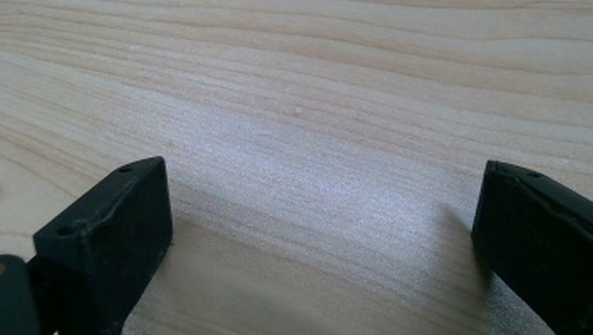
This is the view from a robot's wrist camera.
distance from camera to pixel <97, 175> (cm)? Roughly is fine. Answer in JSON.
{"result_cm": 11}
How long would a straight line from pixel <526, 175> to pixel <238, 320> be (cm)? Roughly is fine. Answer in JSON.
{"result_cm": 7}
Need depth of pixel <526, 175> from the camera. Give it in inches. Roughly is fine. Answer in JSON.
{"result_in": 3}
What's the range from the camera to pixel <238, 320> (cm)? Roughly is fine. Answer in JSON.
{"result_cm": 9}
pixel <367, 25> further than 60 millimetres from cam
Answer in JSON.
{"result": true}
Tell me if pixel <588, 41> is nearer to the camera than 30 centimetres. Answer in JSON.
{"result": true}
